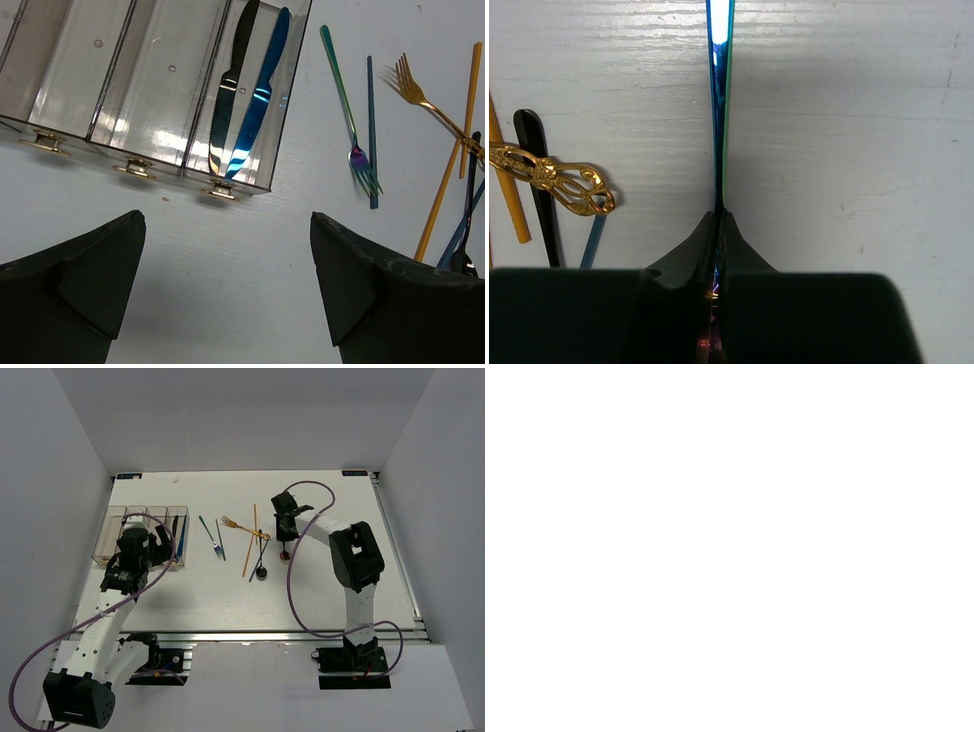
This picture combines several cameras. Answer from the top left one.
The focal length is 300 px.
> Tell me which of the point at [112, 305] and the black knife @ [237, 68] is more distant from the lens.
the black knife @ [237, 68]
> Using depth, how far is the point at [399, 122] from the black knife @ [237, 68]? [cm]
21.1 cm
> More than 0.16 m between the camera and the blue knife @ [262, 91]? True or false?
true
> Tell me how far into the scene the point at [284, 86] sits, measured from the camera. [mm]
341 mm
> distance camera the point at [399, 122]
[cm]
36.6 cm
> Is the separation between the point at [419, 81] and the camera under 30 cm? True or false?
false
